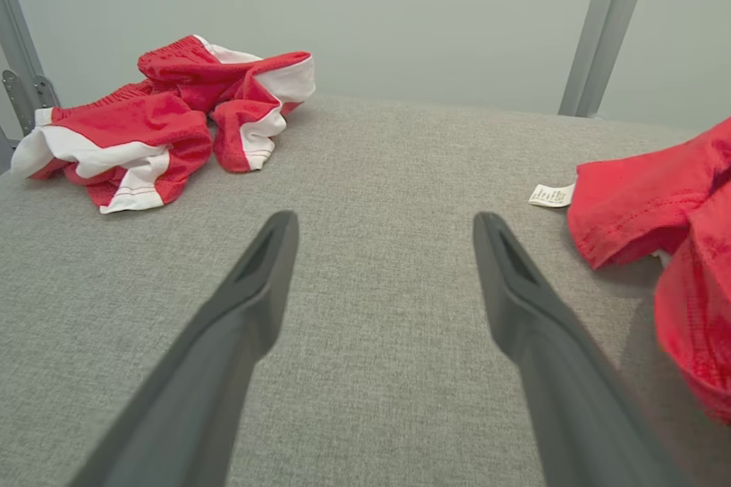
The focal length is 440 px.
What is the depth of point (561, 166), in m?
0.337
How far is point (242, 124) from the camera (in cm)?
31.4
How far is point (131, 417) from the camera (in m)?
0.061
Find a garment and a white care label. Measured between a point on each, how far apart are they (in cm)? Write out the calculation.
Garment: at (127, 146), depth ≈ 27.2 cm
White care label: at (553, 197), depth ≈ 30.4 cm
Gap in the image plane ≈ 28.0 cm
Depth gap = 30.4 - 27.2 = 3.2 cm
Total distance = √(gap in the image plane² + depth gap²) = √(28.0² + 3.2²) = 28.2 cm
